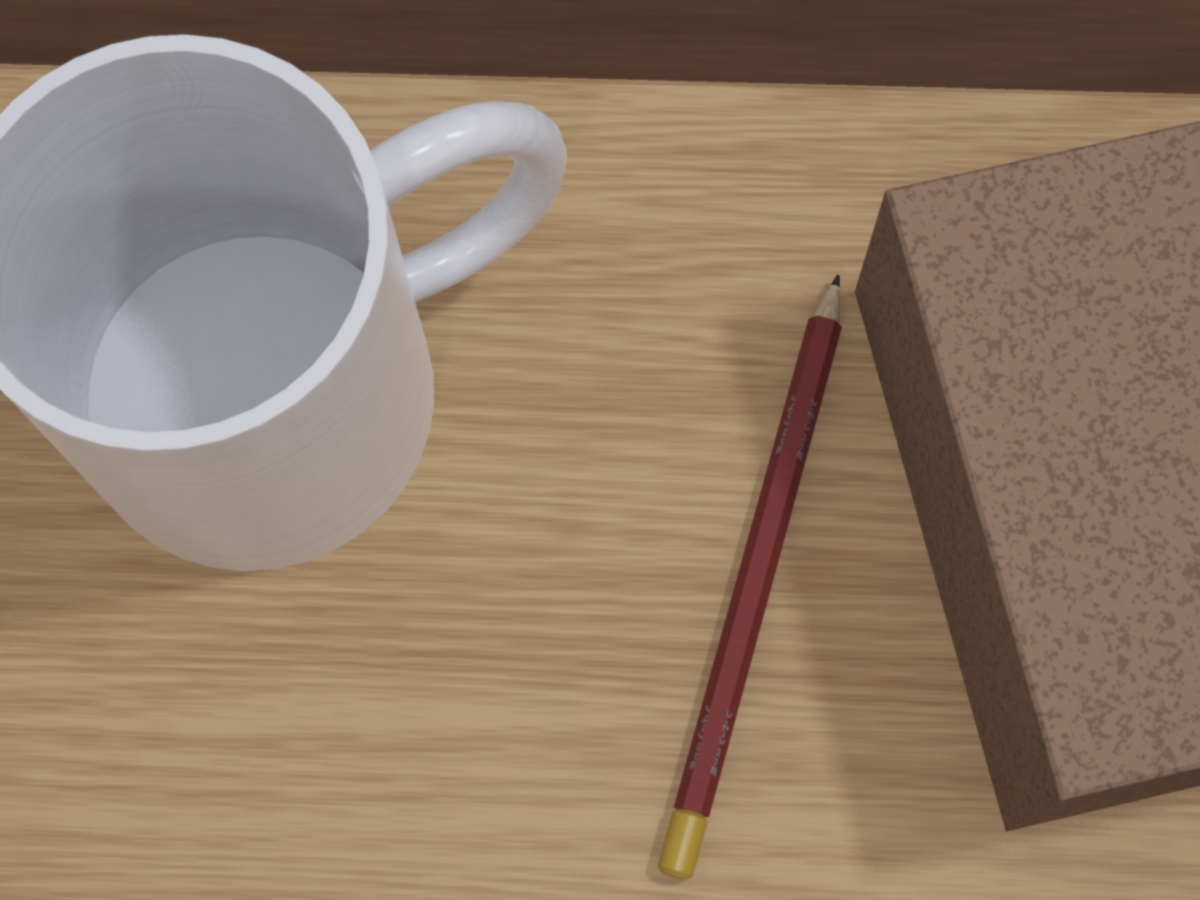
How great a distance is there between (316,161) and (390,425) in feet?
0.167

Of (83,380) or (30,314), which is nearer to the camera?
(30,314)

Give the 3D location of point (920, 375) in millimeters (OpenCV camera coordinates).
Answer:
(60, -14, 400)

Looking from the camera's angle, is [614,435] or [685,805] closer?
[685,805]

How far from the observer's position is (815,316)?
17.34 inches

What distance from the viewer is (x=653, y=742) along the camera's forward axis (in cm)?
42.3

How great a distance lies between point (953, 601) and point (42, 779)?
183 mm

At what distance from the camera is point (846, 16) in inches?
56.55

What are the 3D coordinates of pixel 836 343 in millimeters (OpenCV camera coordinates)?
(49, -22, 441)

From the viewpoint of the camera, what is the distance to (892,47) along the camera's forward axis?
4.691ft

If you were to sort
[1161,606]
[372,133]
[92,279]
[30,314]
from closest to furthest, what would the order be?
[1161,606] → [30,314] → [92,279] → [372,133]

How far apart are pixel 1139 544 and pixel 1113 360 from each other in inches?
1.34

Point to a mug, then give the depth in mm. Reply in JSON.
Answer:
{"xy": [234, 288], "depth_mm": 446}

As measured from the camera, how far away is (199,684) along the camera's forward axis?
42.7cm

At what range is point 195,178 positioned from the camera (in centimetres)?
41.6

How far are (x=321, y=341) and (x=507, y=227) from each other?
0.166 ft

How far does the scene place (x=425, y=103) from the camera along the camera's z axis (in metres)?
0.461

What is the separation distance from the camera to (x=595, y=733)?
42.4 centimetres
